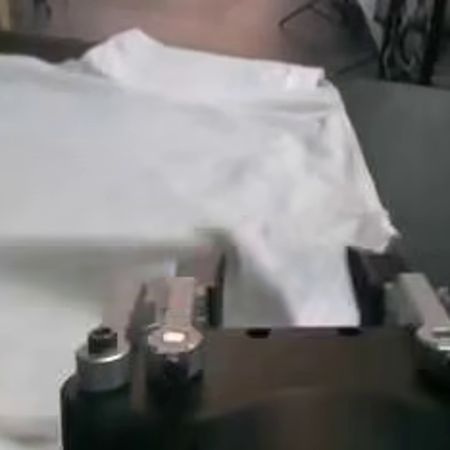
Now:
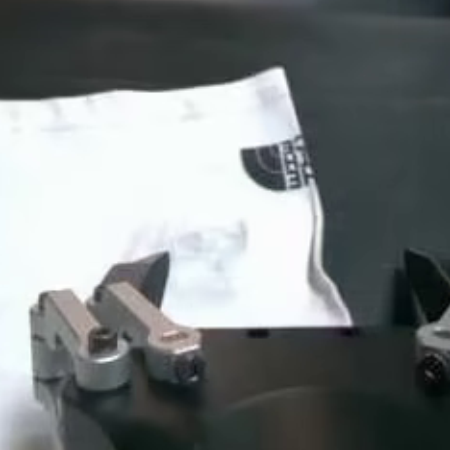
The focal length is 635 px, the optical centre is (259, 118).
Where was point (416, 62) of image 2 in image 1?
[376, 99]
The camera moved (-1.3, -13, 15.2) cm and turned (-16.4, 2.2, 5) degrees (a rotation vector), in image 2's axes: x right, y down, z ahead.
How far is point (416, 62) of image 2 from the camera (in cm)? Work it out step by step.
Same point in image 1: (376, 99)
Lens distortion: small
Corrected for the turn = (376, 99) rotated by (16.4, -2.2, -5) degrees = (346, -99)
Shift in y = -99 - 62 = -161 px
Pixels from centre = -99 - 118 = -217 px
Depth = (focal length * move down - pixels from centre * move ahead) / shift = (635 * (-13) - (-217) * 15.2) / (-161) = (-8255 - (-3298.4)) / (-161) = -4956.6 / (-161) = 30.8 cm
